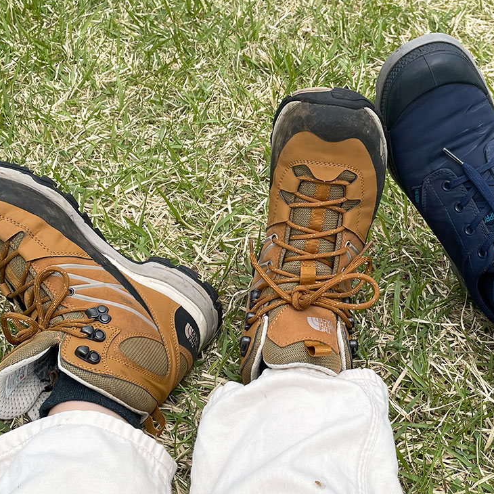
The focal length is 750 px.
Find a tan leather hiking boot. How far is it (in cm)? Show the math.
Pixel: (316, 233)
Opposite edges: (293, 366), (340, 88)
Span in pixels = sqrt((340 - 293)^2 + (366 - 88)^2) = 282 px
True span: about 25.4 cm
Depth = focal length * true span / span in pixels = 750 * 25.4 / 282 = 67.6 cm
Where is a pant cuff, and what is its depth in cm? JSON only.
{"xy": [24, 434], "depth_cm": 54.4}
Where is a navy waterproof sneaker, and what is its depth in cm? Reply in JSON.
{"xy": [464, 171], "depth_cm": 72.0}
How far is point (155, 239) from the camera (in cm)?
74.5
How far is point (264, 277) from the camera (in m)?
0.651
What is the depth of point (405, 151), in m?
0.737
